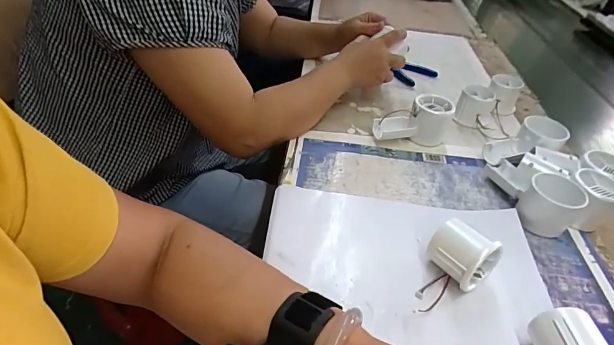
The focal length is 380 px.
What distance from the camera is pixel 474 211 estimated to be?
0.468 meters

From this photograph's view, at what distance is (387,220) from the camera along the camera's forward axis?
43.9 centimetres

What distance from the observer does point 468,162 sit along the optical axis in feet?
1.787

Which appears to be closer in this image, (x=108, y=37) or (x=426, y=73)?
(x=108, y=37)

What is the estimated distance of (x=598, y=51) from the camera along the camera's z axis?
1.231 meters

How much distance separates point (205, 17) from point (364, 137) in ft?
0.884

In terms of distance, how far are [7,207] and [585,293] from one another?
19.80 inches

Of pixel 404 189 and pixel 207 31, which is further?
pixel 404 189

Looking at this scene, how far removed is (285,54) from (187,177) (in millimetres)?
312

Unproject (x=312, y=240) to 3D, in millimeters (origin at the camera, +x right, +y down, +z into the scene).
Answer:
(6, 72, 407)

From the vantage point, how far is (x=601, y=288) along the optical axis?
1.305 feet

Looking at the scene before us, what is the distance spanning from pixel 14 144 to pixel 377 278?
0.314m

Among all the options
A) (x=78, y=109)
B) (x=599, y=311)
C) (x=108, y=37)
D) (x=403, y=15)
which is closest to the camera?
(x=599, y=311)

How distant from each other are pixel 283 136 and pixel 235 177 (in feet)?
0.797

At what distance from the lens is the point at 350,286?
0.376 meters

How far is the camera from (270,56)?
792 millimetres

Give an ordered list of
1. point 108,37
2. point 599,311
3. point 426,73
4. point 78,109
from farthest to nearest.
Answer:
point 426,73 > point 78,109 > point 108,37 > point 599,311

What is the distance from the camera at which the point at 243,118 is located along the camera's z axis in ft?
1.603

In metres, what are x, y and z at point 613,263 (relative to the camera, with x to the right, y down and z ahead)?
(0.350, 0.103, 0.433)

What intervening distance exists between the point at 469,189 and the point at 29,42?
0.628m

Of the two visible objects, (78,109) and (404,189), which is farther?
(78,109)

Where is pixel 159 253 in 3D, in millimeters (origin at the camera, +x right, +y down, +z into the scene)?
(-125, 68, 322)

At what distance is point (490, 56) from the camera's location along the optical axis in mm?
891
